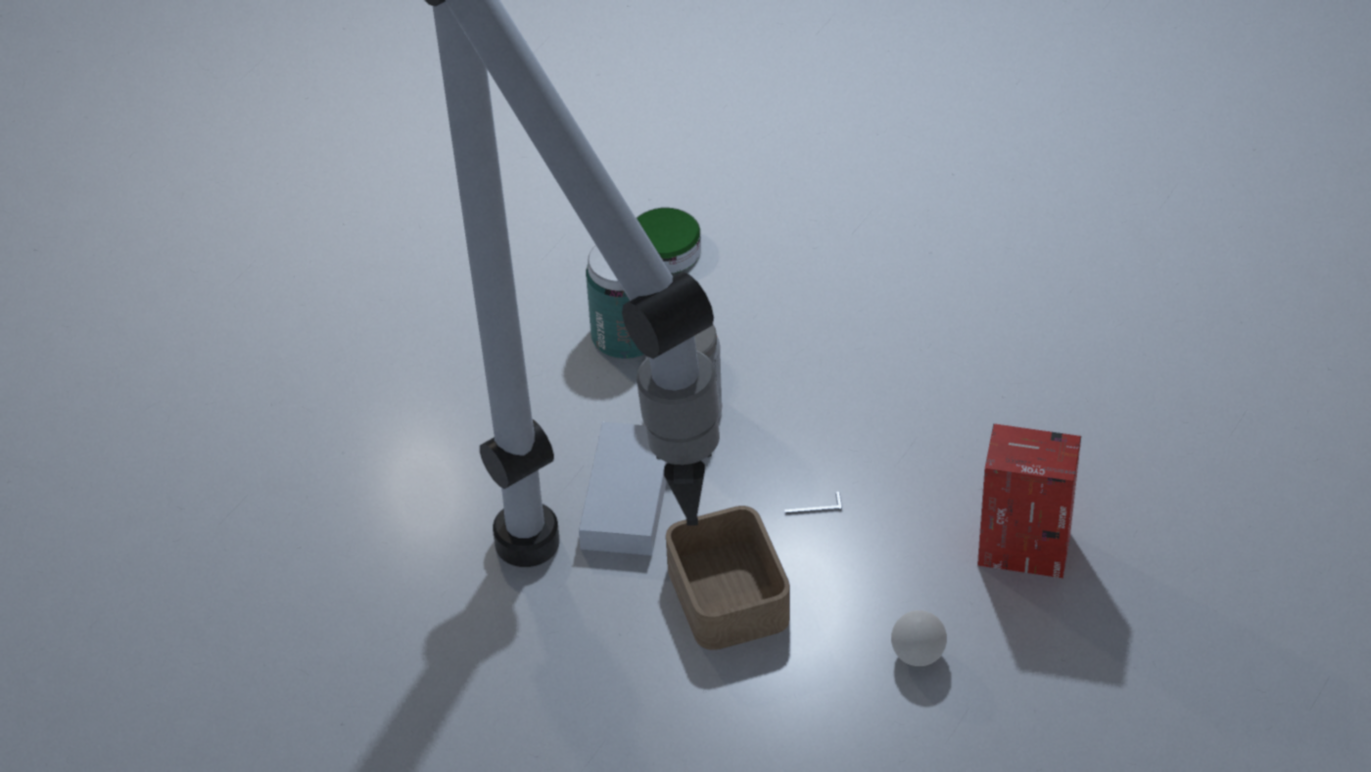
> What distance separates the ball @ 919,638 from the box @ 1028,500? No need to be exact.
18 cm.
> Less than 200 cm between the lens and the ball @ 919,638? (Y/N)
N.
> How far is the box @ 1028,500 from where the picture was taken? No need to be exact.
274 cm.
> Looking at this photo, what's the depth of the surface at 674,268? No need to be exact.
314 cm.
